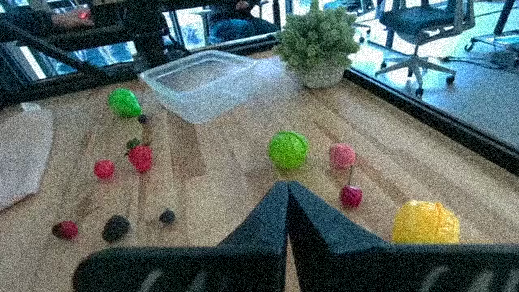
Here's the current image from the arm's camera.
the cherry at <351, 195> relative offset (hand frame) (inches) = right 3 / down 3 / forward 6
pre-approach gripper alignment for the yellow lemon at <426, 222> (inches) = right 5 / down 3
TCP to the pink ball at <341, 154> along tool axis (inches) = 8
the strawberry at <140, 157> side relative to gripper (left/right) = left
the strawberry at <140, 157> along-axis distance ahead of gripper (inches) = 9
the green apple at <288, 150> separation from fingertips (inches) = 8
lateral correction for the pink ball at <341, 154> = right
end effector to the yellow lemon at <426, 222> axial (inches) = 3
